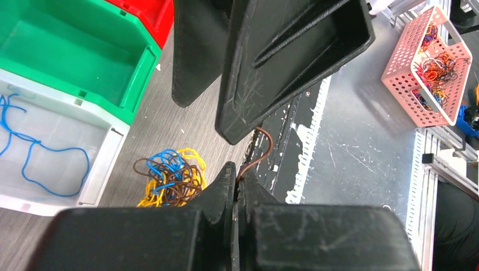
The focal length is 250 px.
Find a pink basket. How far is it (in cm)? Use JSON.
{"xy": [400, 78], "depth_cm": 59.8}
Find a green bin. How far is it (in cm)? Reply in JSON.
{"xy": [78, 46], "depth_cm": 33.4}
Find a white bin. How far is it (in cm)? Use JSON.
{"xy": [64, 121], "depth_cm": 31.4}
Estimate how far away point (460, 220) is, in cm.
70.3
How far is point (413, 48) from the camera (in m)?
0.613
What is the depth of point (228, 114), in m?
0.104
